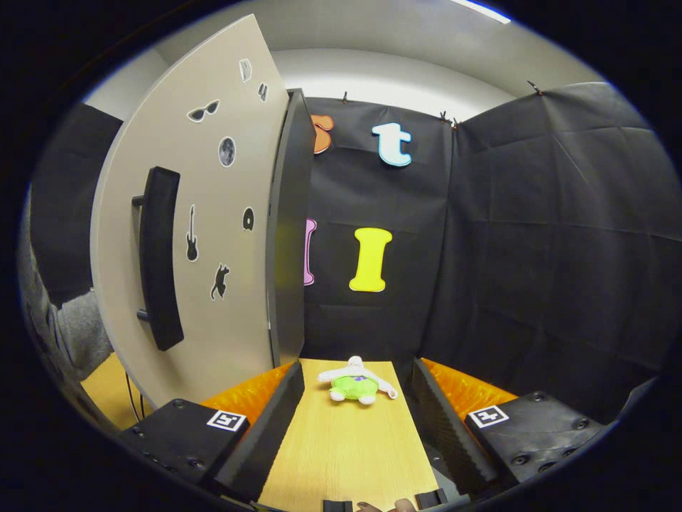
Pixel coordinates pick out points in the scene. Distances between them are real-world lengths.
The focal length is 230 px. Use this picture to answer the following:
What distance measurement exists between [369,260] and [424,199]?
0.389 metres

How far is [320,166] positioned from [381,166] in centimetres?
25.6

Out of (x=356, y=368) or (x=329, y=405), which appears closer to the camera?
(x=329, y=405)

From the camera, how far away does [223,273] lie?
0.262m

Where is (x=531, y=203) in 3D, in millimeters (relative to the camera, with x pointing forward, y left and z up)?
(555, -643, 213)

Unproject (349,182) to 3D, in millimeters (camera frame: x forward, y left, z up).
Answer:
(878, -30, 338)

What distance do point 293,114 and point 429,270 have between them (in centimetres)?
85.1

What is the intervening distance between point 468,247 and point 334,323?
0.669m

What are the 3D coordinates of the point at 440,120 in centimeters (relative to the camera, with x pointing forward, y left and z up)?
(89.7, -49.5, 80.2)

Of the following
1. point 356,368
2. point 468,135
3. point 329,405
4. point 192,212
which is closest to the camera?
point 192,212

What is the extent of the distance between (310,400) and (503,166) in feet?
3.742

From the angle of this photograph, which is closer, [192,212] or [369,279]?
[192,212]

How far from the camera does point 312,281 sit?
2.941ft

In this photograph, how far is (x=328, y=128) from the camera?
85.1cm

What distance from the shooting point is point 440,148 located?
0.906 m

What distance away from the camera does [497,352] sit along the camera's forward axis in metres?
0.614

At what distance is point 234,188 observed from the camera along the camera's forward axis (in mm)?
270

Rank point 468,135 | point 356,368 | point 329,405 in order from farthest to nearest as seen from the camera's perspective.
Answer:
point 468,135
point 356,368
point 329,405

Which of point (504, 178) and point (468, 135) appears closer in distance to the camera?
point (504, 178)

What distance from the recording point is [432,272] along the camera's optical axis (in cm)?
95.0

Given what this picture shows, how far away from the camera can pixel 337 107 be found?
2.817ft

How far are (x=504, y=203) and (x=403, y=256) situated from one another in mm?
489

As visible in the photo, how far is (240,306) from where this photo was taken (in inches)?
12.19
